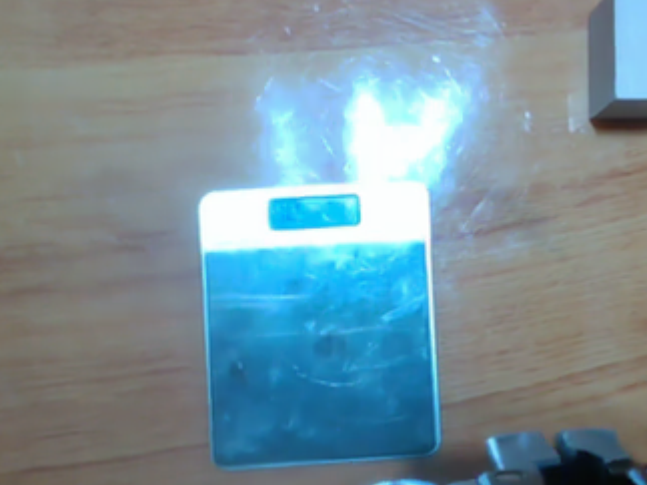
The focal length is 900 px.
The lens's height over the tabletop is 17 in.
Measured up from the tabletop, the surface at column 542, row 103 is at 0 in.
